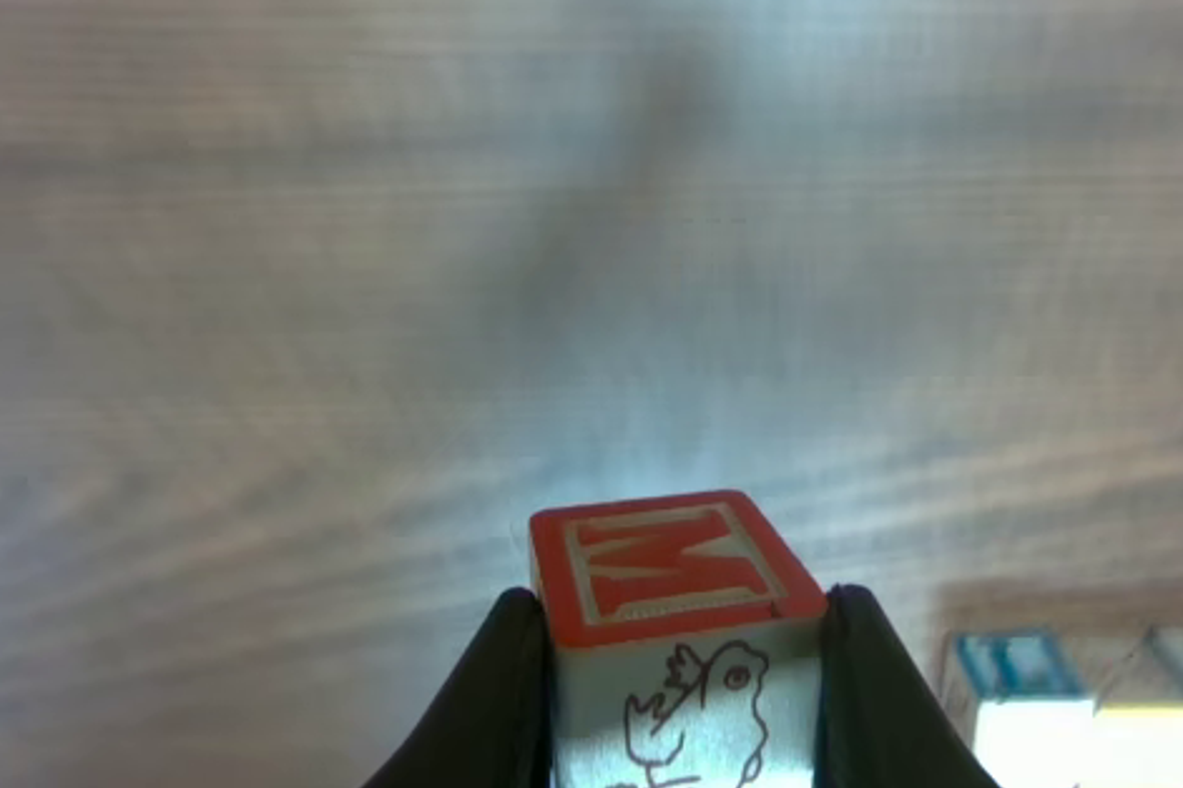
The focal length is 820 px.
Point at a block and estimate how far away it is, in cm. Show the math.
Pixel: (684, 601)
Opposite edges: (553, 644), (817, 644)
Apparent size = 817 - 553 = 264 px
Actual size ~ 2.7 cm
Depth = focal length * actual size / apparent size = 820 * 2.7 / 264 = 8.4 cm
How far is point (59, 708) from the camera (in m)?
0.253
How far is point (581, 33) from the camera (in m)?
0.191
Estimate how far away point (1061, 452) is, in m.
0.224
